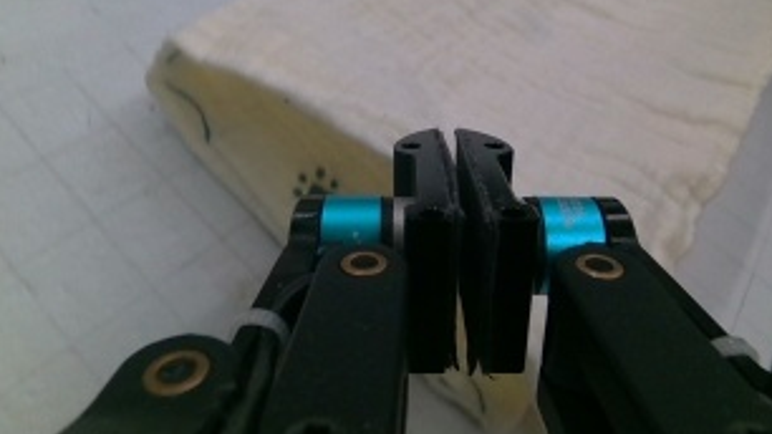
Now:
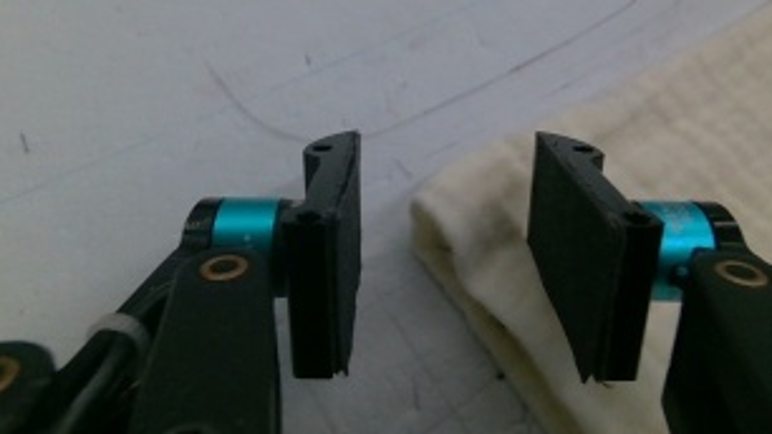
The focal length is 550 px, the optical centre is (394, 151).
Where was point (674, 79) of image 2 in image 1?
out of view
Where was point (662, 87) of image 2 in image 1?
out of view
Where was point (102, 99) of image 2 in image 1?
out of view
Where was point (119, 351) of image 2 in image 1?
on the gripper
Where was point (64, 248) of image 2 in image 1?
out of view
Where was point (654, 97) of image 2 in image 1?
out of view
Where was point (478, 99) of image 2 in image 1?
out of view
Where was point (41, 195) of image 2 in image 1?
out of view
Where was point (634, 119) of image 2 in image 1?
out of view
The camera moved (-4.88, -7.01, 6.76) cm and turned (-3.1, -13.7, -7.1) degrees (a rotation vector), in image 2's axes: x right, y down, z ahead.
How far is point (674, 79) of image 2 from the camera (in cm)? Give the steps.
Match in image 1: out of view, so can't triangulate
Estimated depth ≈ 15.5 cm
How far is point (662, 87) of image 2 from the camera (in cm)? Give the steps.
Match in image 1: out of view, so can't triangulate
Estimated depth ≈ 15.3 cm
